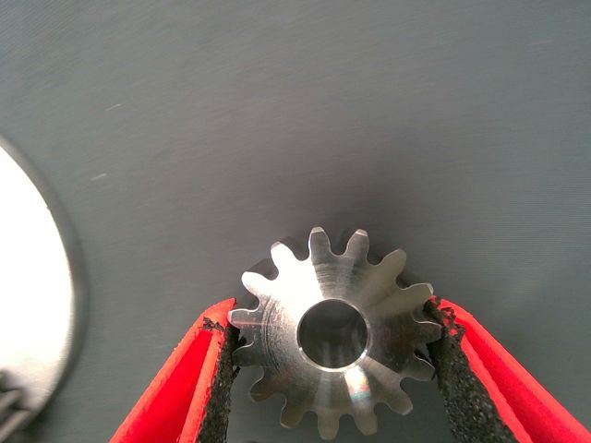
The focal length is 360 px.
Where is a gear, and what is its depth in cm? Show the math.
Pixel: (360, 328)
Edge pixels: (246, 342), (429, 321)
Apparent span = sqrt((429 - 246)^2 + (342 - 321)^2) = 184 px
Real span ≈ 4.2 cm
Depth = focal length * real span / apparent span = 360 * 4.2 / 184 = 8.2 cm
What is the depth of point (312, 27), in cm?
11.6
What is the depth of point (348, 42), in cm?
11.6
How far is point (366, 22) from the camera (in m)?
0.116
